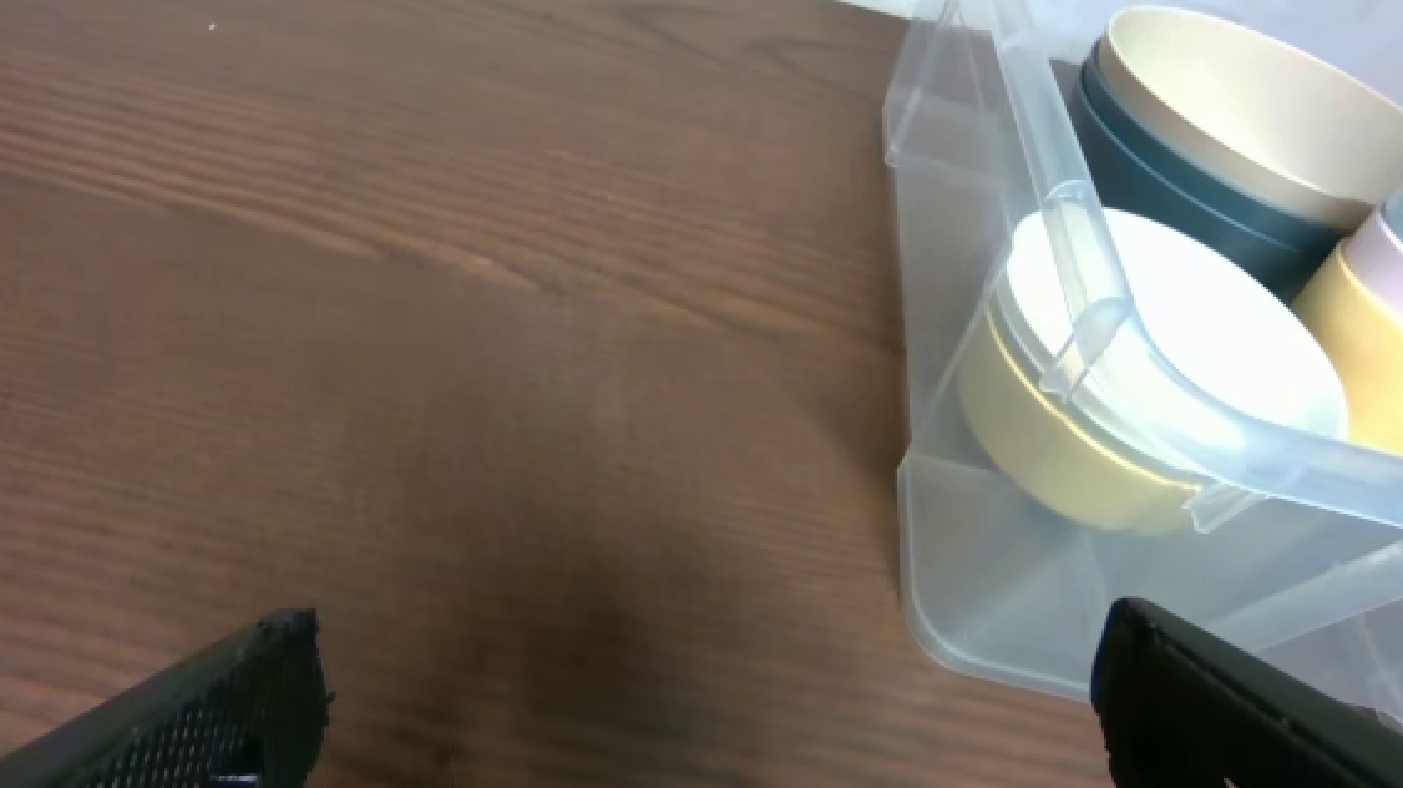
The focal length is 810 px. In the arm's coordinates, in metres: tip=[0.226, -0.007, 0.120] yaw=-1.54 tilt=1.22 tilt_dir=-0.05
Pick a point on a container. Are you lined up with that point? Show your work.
Container: pixel (1322, 559)
Spot straight below the gripper: below the image
Gap right in the image ≈ 0.149 m
Gap up in the image ≈ 0.048 m
Image right, in the arm's axes = (cos(yaw), sin(yaw)) = (cos(-1.54), sin(-1.54)) = (0.031, -1.000)
Image up, in the arm's axes = (-sin(yaw), cos(yaw)) = (1.000, 0.031)
Move = gap right × image right + gap up × image up = 0.149 × (0.031, -1.000) + 0.048 × (1.000, 0.031) = (0.053, -0.148) m
Target = tip + move = (0.226, -0.007) + (0.053, -0.148) = (0.279, -0.155) m
Length of the move = √(0.053² + (-0.148)²) = 0.157 m
Lined up (within 0.02 m)? 0.157 ≥ 0.02, so no
